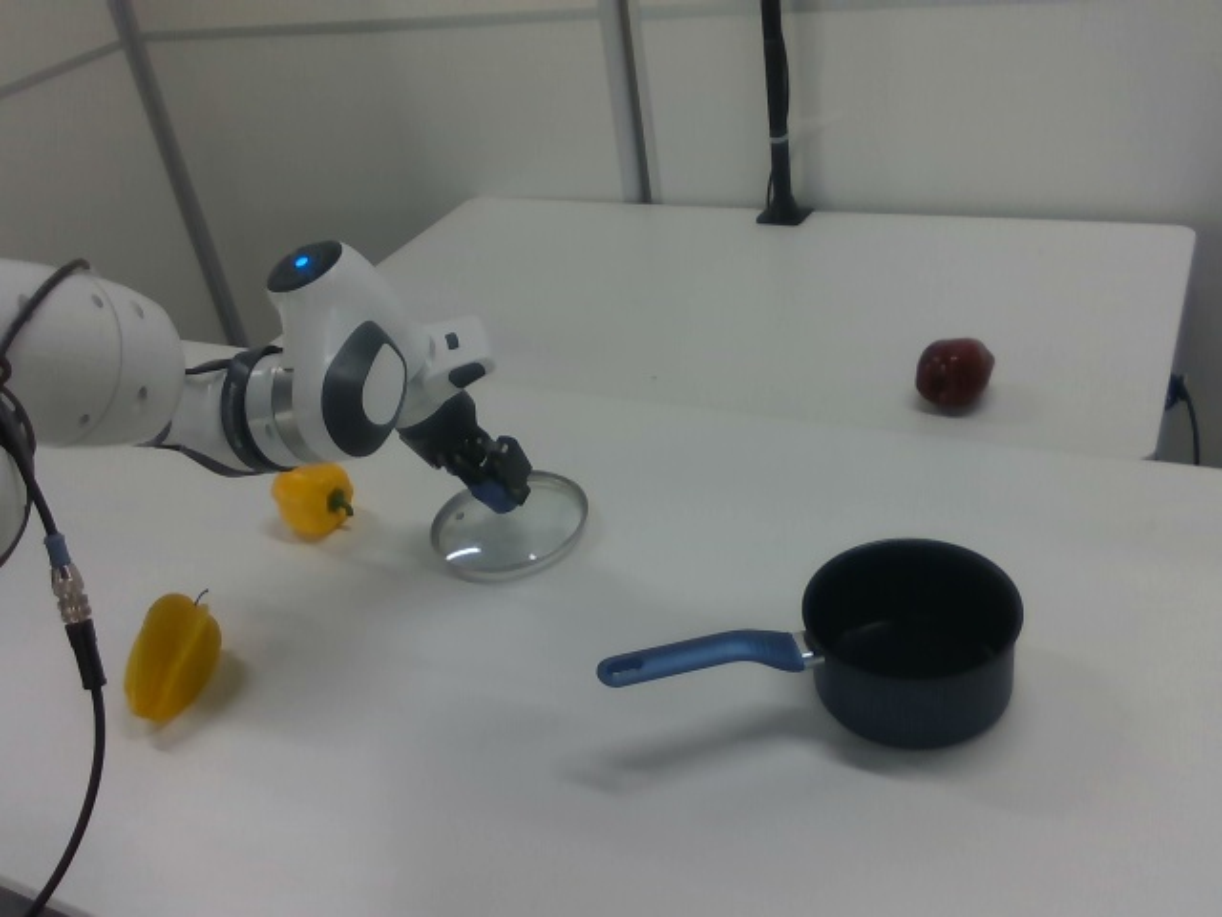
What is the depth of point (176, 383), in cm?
74.4
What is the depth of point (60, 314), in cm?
66.6
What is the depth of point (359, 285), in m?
0.95
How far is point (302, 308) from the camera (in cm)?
92.6
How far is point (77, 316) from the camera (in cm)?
67.6
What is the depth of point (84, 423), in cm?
69.9
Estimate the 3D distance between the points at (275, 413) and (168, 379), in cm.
18.6
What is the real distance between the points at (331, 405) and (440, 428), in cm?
17.7
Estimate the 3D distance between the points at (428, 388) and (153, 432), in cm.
31.1
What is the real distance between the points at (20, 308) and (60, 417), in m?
0.07
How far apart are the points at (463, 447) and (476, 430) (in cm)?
2.5
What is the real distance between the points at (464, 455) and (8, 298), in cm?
52.7
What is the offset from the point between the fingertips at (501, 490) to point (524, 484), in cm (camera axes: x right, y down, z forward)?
2.7, -0.7, -3.9
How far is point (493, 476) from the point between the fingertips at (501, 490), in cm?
6.7
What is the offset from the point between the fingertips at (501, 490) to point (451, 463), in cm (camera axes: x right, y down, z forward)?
-4.6, -2.8, -4.1
